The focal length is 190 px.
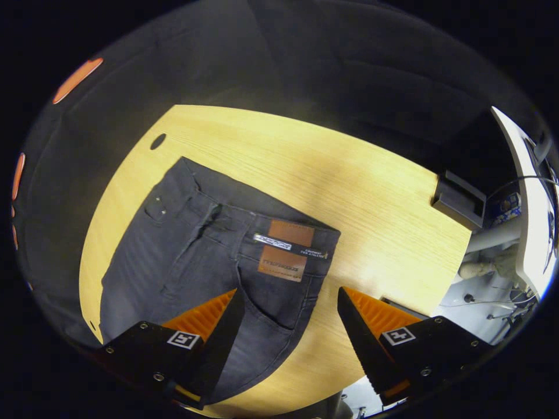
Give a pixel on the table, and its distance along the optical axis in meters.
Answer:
[365, 192], 0.205 meters

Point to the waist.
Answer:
(289, 224)

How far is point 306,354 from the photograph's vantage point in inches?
5.79

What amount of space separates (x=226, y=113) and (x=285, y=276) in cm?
36.5

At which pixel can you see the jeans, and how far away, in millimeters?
[202,256], 206 millimeters

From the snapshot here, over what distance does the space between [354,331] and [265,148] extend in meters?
0.27

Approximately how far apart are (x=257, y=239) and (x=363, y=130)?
836 mm

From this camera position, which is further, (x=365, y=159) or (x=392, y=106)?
(x=392, y=106)

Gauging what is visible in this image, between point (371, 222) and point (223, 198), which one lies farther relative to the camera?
point (223, 198)

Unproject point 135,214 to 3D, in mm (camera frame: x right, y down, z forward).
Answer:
(-282, 8, 284)

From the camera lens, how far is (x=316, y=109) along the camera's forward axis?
0.70m

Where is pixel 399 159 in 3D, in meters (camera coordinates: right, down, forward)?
(0.164, -0.080, 0.210)

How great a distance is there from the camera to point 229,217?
21.8cm

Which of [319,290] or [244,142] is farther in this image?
[244,142]

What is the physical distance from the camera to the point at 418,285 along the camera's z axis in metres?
0.15

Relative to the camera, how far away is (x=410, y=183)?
7.62 inches

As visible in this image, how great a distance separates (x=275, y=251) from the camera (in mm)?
179

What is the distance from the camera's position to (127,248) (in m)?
0.26

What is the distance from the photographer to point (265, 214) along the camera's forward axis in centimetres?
22.3

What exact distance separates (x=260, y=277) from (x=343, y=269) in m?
0.09
